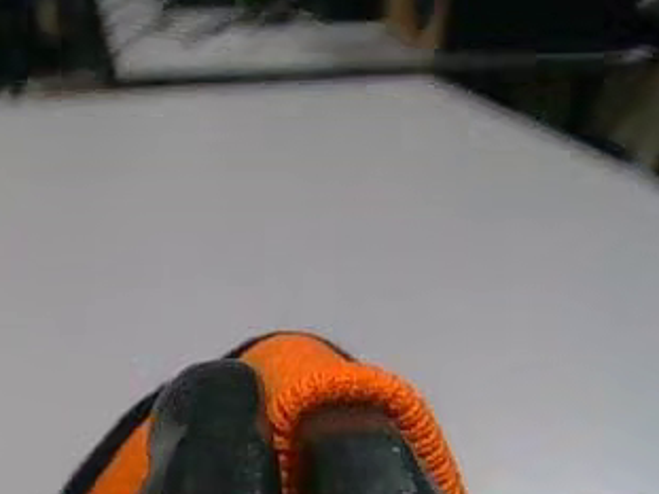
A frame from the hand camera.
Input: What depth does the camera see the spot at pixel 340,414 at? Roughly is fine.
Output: 0.08 m
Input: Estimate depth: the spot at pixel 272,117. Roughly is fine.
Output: 0.83 m
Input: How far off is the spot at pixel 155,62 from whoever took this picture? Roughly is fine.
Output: 1.02 m
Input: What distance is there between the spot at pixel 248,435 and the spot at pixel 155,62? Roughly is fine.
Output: 1.00 m
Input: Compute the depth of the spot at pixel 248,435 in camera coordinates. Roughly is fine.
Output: 0.07 m
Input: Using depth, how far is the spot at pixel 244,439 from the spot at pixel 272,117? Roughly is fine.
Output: 0.77 m
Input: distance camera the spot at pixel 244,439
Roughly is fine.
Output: 0.07 m
